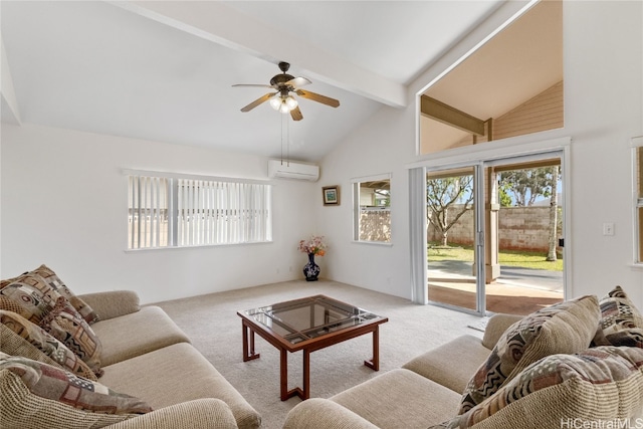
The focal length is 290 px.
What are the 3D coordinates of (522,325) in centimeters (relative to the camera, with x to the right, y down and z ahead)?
(65, 36, 93)

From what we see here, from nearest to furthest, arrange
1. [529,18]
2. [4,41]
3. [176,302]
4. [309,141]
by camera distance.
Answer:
[4,41] → [529,18] → [176,302] → [309,141]

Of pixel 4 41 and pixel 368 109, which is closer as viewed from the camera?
pixel 4 41

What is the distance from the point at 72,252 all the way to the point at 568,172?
19.6ft

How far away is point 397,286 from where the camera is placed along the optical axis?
4.65 meters

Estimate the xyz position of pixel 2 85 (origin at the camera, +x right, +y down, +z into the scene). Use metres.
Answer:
(-2.99, -1.20, 2.69)

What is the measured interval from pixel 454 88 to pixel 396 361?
3626 mm

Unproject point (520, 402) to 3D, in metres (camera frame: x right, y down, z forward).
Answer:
(0.45, 0.42, 0.64)

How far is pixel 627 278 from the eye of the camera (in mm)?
2662

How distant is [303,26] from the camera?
2.99 meters

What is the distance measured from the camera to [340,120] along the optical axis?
5031mm

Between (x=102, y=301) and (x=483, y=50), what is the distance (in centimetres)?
500

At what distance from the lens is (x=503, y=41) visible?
3.53 metres

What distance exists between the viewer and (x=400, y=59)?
3.79 metres

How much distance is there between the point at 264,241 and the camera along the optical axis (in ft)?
18.2

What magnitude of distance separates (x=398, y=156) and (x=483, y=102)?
1.35 m

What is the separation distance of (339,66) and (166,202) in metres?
3.26

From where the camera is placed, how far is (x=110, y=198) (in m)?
4.04

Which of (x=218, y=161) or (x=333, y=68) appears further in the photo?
(x=218, y=161)

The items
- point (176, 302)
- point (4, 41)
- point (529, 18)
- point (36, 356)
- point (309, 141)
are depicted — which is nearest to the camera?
point (36, 356)

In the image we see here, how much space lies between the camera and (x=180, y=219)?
4.64 meters

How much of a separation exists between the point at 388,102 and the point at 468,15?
1.34 metres

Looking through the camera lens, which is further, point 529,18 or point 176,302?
point 176,302
